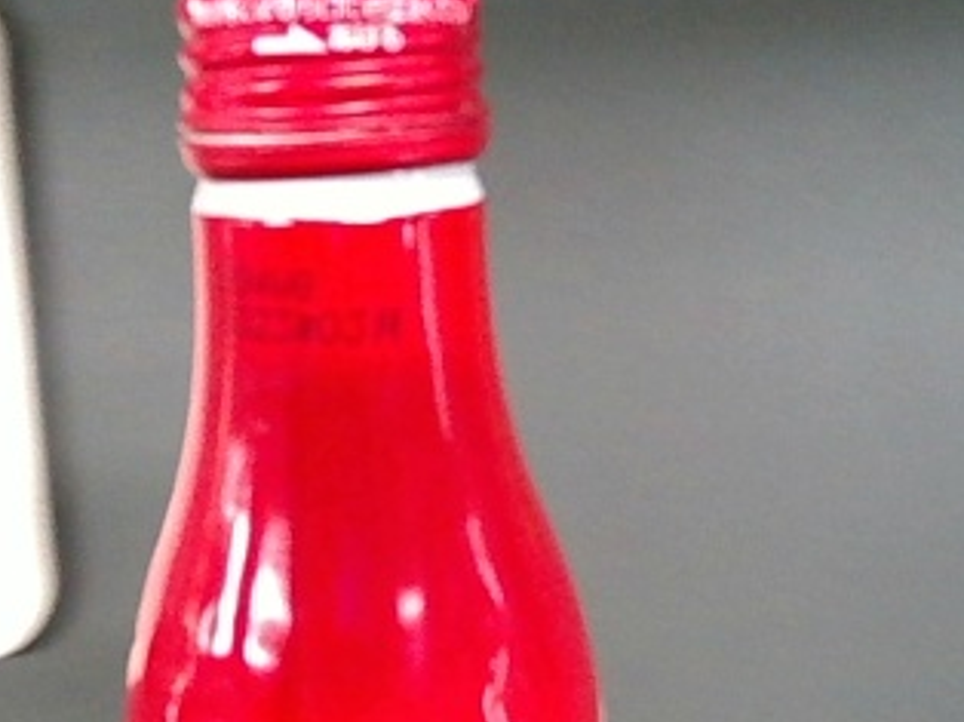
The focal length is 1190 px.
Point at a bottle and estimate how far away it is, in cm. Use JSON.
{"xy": [363, 717], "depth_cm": 10.4}
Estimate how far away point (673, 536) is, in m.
0.46
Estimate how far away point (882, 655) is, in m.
0.46
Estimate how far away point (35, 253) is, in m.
0.45
